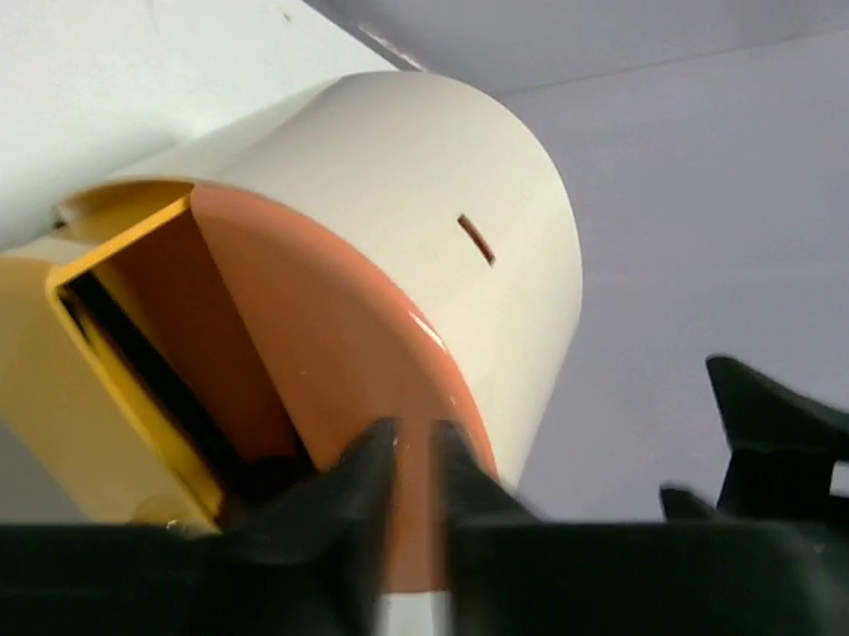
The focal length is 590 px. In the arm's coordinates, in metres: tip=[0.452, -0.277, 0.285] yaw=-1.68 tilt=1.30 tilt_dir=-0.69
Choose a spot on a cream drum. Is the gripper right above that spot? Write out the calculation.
Cream drum: at (417, 165)
Spot straight below the gripper: (157, 422)
Gap right in the image ≈ 0.068 m
Gap up in the image ≈ 0.100 m
Image right, in the arm's axes = (cos(yaw), sin(yaw)) = (cos(-1.68), sin(-1.68)) = (-0.109, -0.994)
Image up, in the arm's axes = (-sin(yaw), cos(yaw)) = (0.994, -0.109)
Move = gap right * image right + gap up * image up = 0.068 * (-0.109, -0.994) + 0.100 * (0.994, -0.109) = (0.092, -0.078) m
Target = tip + move = (0.452, -0.277) + (0.092, -0.078) = (0.544, -0.355) m
Distance to move = sqrt(0.092^2 + (-0.078)^2) = 0.121 m
Lined up (within 0.02 m)? 0.121 >= 0.02, so no
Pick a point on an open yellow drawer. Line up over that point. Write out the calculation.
Open yellow drawer: at (35, 383)
Spot straight below the gripper: (157, 422)
Gap right in the image ≈ -0.026 m
Gap up in the image ≈ 0.013 m
Image right, in the arm's axes = (cos(yaw), sin(yaw)) = (cos(-1.68), sin(-1.68)) = (-0.109, -0.994)
Image up, in the arm's axes = (-sin(yaw), cos(yaw)) = (0.994, -0.109)
Move = gap right * image right + gap up * image up = -0.026 * (-0.109, -0.994) + 0.013 * (0.994, -0.109) = (0.016, 0.024) m
Target = tip + move = (0.452, -0.277) + (0.016, 0.024) = (0.468, -0.253) m
Distance to move = sqrt(0.016^2 + 0.024^2) = 0.029 m
Lined up to begin with (within 0.02 m)? 0.029 >= 0.02, so no
